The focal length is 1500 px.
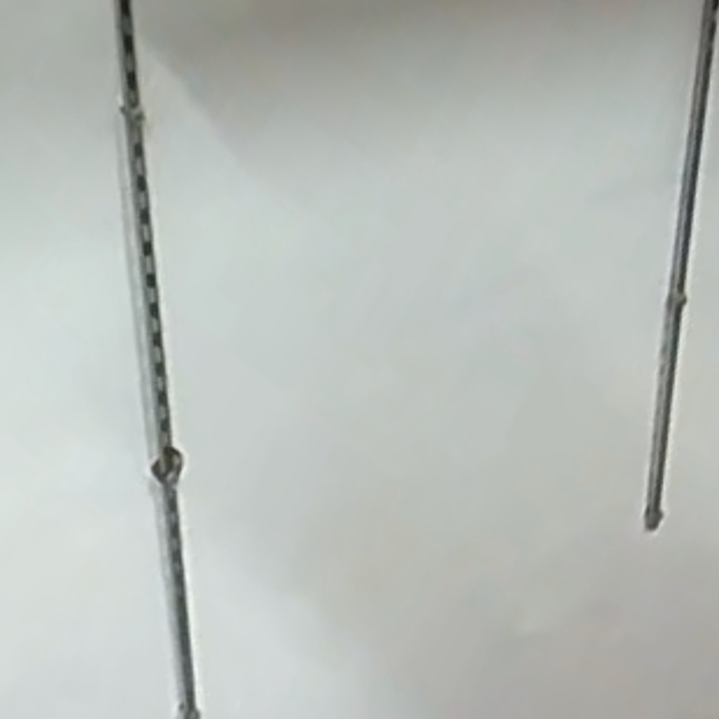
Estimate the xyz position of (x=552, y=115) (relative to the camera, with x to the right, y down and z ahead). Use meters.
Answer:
(0.158, -0.200, 1.215)

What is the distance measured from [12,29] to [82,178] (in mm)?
110

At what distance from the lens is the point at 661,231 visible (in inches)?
52.28

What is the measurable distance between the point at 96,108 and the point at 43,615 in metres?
0.433

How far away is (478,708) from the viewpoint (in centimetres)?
152.1

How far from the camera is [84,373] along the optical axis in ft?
3.450

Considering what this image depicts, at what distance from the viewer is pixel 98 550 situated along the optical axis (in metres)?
1.175

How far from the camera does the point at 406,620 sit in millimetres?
1460

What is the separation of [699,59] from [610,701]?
2.315ft

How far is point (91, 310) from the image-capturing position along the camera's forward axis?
1027 mm

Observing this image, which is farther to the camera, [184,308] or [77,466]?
[184,308]

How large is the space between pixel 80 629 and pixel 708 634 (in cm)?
77.3

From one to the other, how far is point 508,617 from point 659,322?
34.2 cm

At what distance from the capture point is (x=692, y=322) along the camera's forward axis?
1490 mm

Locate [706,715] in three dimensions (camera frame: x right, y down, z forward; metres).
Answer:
(0.393, 0.402, 1.705)

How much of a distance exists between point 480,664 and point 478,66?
24.92 inches

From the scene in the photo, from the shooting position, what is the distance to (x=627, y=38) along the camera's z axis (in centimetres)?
121.1

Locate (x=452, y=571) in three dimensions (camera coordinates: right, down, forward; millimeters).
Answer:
(91, 204, 1460)

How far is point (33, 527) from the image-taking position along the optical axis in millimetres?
1128
